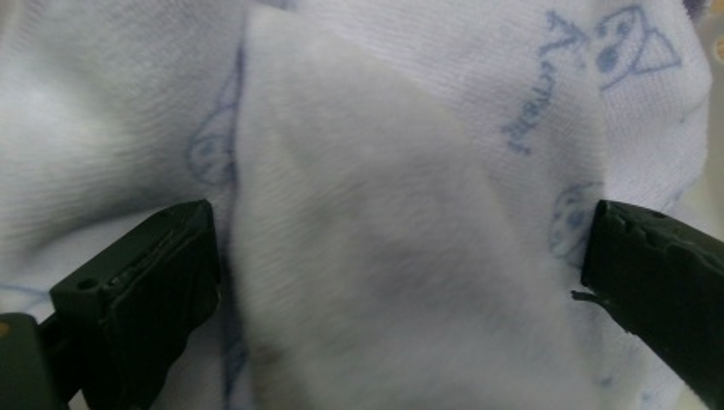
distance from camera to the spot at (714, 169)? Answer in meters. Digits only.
0.112
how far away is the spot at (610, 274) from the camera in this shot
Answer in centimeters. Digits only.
8.4
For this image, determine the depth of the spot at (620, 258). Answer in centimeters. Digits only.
8.1
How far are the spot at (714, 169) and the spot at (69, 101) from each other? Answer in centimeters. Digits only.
17.4
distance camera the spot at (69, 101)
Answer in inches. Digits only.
3.1
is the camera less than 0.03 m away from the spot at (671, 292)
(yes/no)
no
